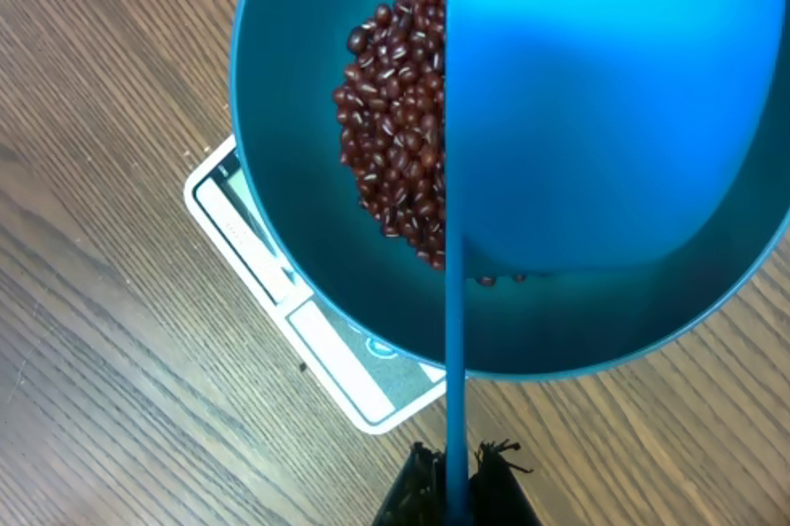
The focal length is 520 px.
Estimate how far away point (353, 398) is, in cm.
24.7
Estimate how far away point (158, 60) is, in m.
0.252
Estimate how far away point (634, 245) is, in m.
0.177
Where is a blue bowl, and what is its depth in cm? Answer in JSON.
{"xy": [563, 324], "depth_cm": 18.1}
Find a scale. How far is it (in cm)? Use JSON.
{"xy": [382, 385], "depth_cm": 24.5}
